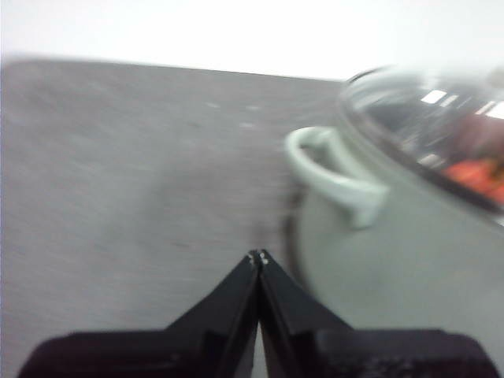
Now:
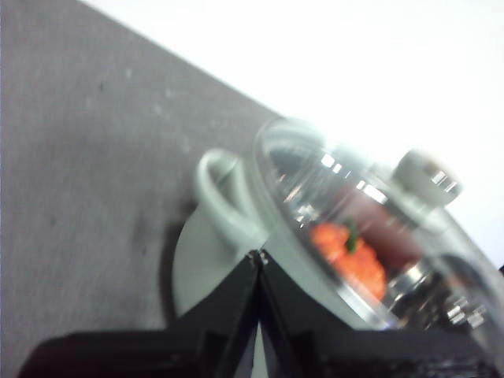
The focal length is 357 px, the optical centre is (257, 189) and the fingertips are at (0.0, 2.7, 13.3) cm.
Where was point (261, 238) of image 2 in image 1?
[379, 192]
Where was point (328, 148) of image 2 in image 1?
[431, 83]
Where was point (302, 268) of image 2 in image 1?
[445, 210]
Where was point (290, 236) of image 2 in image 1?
[419, 181]
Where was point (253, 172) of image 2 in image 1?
[349, 132]
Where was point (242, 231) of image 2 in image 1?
[355, 192]
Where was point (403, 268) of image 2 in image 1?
out of view
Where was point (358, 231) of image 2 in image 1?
[502, 155]
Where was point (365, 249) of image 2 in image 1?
out of view
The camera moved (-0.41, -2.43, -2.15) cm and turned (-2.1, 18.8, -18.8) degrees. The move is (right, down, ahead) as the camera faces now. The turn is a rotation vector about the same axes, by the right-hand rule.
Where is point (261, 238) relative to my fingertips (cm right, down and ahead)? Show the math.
Same point in image 1: (379, 192)
Lens distortion: small
Without the rotation = (379, 192) rotated by (2.1, -18.8, 18.8) degrees = (254, 198)
Parallax in y = 198 − 238 = -40 px
Pixels from centre = 198 − 189 = 9 px
Depth = (focal length × move down − pixels from centre × move ahead) / parallax = (357 × (-2.43) − 9 × (-2.15)) / (-40) = (-867.51 − (-19.35)) / (-40) = -848.16 / (-40) = 21.2 cm
Right of the camera = (x − centre x) × depth / focal length = (261 − 257) × 21.2 / 357 = 0.2 cm
Down from the camera = (y − centre y) × depth / focal length = (238 − 189) × 21.2 / 357 = 2.9 cm
Offset = (right, down, depth) − fingertips = (0.2, 2.9, 21.2) − (0.0, 2.7, 13.3) = (0.2, 0.2, 7.9) cm
If I closed now, would that point be between the fingertips? no
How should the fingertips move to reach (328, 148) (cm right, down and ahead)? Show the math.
Same point in image 1: (431, 83)
Lens distortion: small
Without the rotation = (431, 83) rotated by (2.1, -18.8, 18.8) degrees = (328, 119)
Parallax in y = 119 − 148 = -29 px
Pixels from centre = 119 − 189 = -70 px
Depth = (focal length × move down − pixels from centre × move ahead) / parallax = (357 × (-2.43) − (-70) × (-2.15)) / (-29) = (-867.51 − 150.5) / (-29) = -1018.01 / (-29) = 35.1 cm
Right of the camera = (x − centre x) × depth / focal length = (328 − 257) × 35.1 / 357 = 7.0 cm
Down from the camera = (y − centre y) × depth / focal length = (148 − 189) × 35.1 / 357 = -4.0 cm
Offset = (right, down, depth) − fingertips = (7.0, -4.0, 35.1) − (0.0, 2.7, 13.3) = (7.0, -6.7, 21.8) cm
If I closed now, would that point be between the fingertips? no
